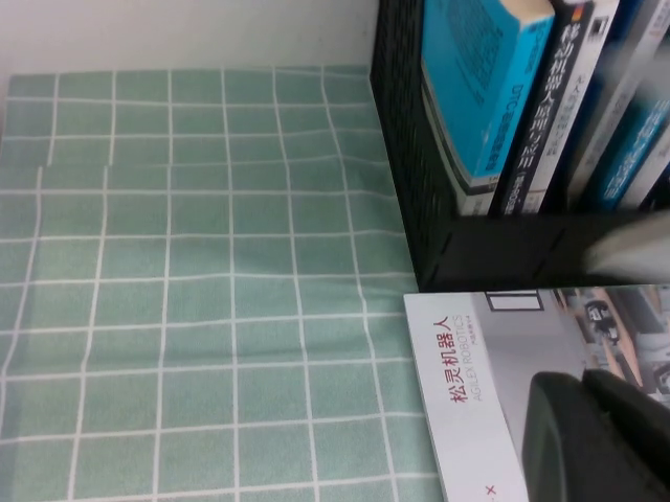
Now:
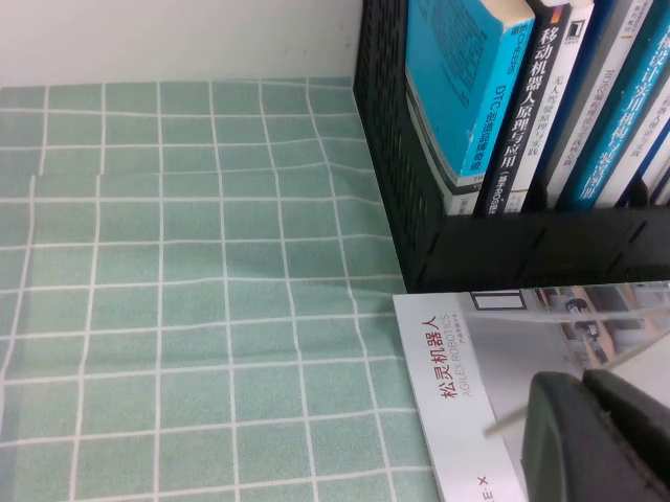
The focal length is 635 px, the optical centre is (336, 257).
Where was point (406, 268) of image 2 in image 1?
[419, 266]
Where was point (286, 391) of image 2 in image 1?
[290, 393]
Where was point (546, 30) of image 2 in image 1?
[567, 27]
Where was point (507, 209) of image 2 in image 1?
[524, 210]
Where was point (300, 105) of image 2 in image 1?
[315, 94]
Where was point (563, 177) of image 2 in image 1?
[585, 177]
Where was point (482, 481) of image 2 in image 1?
[489, 490]
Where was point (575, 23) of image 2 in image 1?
[598, 20]
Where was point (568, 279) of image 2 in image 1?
[589, 280]
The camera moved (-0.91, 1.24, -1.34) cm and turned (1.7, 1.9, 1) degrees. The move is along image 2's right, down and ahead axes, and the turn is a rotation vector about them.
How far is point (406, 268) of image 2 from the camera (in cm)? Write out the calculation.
Same point in image 1: (419, 266)
Lens distortion: small
Corrected for the turn = (419, 266) rotated by (-1.7, -1.9, -1) degrees = (398, 284)
Disparity in y = 284 − 268 = 16 px
Pixels from centre = 284 − 257 = 27 px
Depth = (focal length × move down − pixels from centre × move ahead) / disparity = (635 × 1.24 − 27 × (-1.34)) / 16 = (787.4 − (-36.18)) / 16 = 823.58 / 16 = 51.5 cm
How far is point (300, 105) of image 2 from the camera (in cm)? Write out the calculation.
Same point in image 1: (315, 94)
Lens distortion: small
Corrected for the turn = (315, 94) rotated by (-1.7, -1.9, -1) degrees = (291, 114)
Disparity in x = 291 − 300 = -9 px, too small to triangulate
Depth by eye ≈ 65.0 cm
